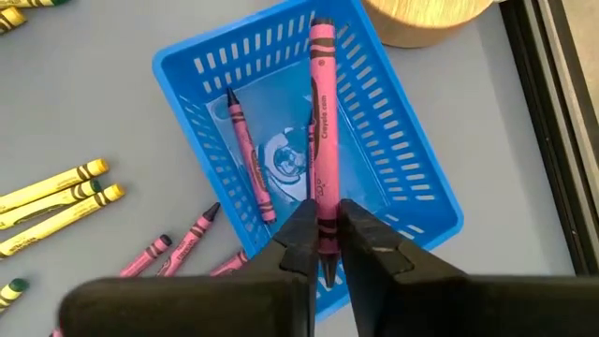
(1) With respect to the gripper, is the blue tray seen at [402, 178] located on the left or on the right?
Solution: Pretty sure it's right.
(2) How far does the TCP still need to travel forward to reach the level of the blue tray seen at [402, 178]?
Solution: Looks like 8 cm.
